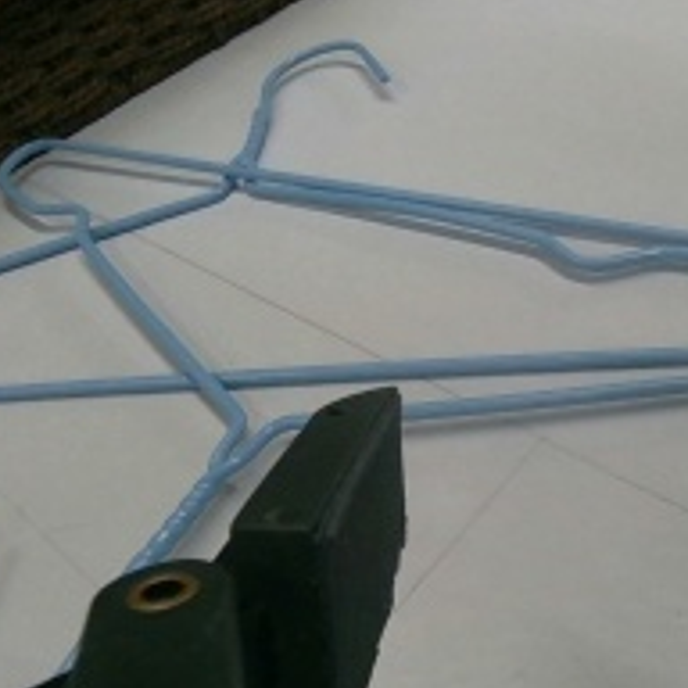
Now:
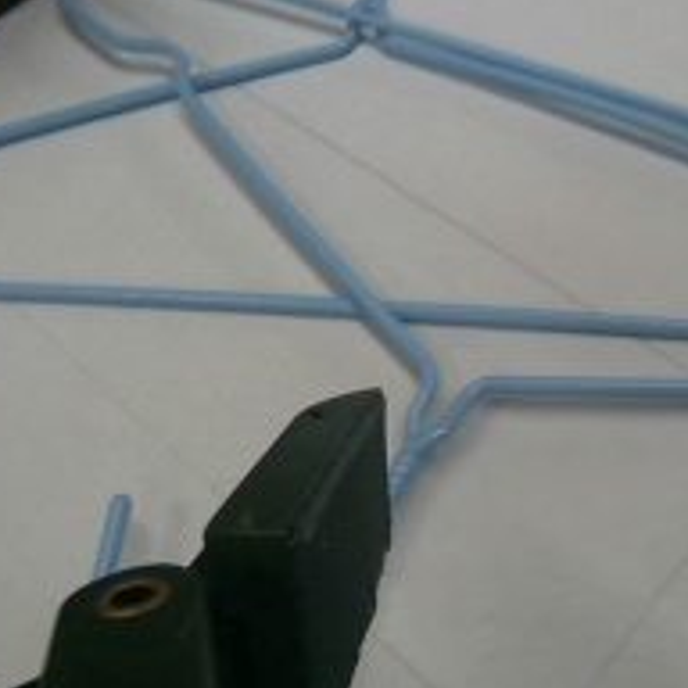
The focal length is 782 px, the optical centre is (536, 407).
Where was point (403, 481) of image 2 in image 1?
[197, 504]
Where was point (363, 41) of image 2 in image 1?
[236, 189]
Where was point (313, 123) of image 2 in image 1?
[184, 251]
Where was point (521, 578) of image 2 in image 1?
hidden
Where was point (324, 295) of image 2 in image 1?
[166, 375]
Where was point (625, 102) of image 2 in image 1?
[436, 205]
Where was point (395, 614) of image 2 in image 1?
hidden
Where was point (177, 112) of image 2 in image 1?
[79, 257]
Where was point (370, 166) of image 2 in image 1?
[224, 276]
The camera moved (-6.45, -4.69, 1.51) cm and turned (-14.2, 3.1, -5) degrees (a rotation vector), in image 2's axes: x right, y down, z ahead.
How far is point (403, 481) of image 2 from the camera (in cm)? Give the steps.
In image 1: (197, 504)
Lens distortion: small
Corrected for the turn = (197, 504) rotated by (14.2, -3.1, 5) degrees = (145, 276)
Parallax in x = 145 − 403 = -258 px
Pixels from centre = 145 − 536 = -391 px
Depth = (focal length × move right − pixels from centre × move ahead) / parallax = (782 × (-6.45) − (-391) × 1.51) / (-258) = (-5043.9 − (-590.41)) / (-258) = -4453.49 / (-258) = 17.3 cm
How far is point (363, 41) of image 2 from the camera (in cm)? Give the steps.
In image 1: (236, 189)
Lens distortion: small
Corrected for the turn = (236, 189) rotated by (14.2, -3.1, 5) degrees = (180, -81)
Parallax in x = 180 − 363 = -183 px
Pixels from centre = 180 − 536 = -356 px
Depth = (focal length × move right − pixels from centre × move ahead) / parallax = (782 × (-6.45) − (-356) × 1.51) / (-183) = (-5043.9 − (-537.56)) / (-183) = -4506.34 / (-183) = 24.6 cm
